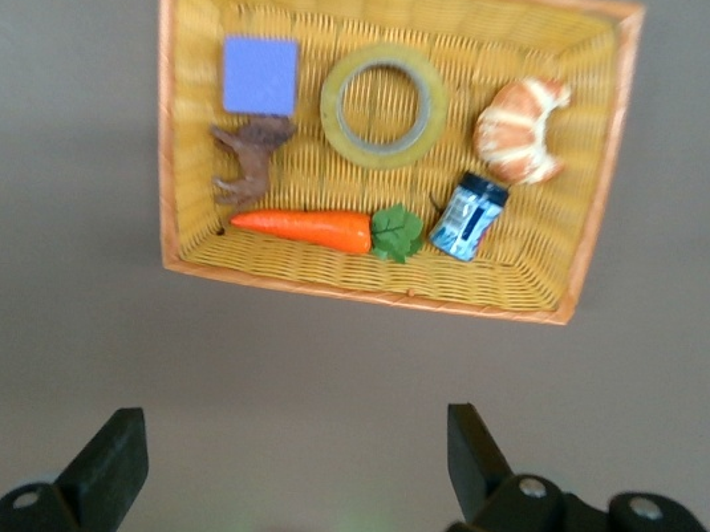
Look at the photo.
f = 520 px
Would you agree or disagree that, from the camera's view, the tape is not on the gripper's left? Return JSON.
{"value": "agree"}
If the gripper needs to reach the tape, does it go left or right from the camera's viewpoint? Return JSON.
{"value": "right"}
